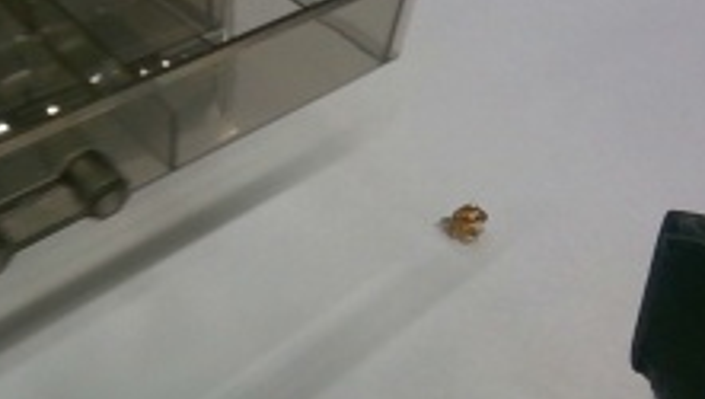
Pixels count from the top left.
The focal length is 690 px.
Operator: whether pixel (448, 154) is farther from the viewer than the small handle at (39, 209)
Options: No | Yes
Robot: Yes
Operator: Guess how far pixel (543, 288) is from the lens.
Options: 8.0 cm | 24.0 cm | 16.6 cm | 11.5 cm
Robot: 24.0 cm
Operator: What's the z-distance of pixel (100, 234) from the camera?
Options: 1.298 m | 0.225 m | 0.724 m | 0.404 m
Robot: 0.225 m
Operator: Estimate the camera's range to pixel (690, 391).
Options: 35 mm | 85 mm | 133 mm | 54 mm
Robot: 85 mm
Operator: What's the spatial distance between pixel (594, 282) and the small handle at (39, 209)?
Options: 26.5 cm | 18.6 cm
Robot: 18.6 cm
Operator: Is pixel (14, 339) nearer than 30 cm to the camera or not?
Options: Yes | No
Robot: Yes
